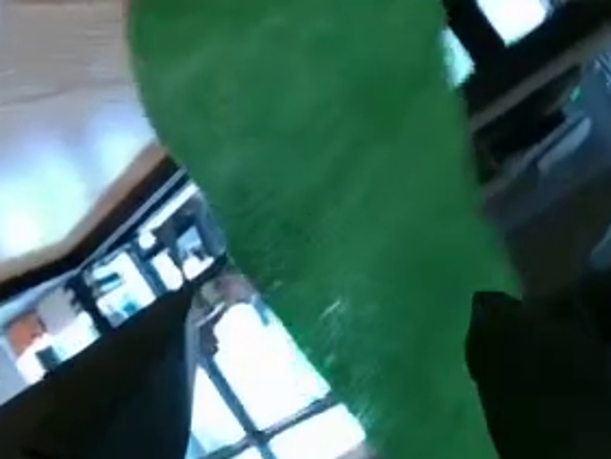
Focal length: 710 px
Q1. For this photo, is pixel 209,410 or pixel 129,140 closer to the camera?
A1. Pixel 129,140

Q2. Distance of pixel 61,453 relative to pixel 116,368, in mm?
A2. Approx. 18 millimetres

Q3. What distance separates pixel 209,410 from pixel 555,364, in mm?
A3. Approx. 4526 millimetres

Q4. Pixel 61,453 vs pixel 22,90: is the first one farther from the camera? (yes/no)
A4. No

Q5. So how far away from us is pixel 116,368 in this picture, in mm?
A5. Approx. 78 millimetres

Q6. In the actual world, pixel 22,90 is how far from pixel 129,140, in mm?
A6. Approx. 192 millimetres

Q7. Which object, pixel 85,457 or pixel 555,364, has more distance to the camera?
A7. Pixel 555,364

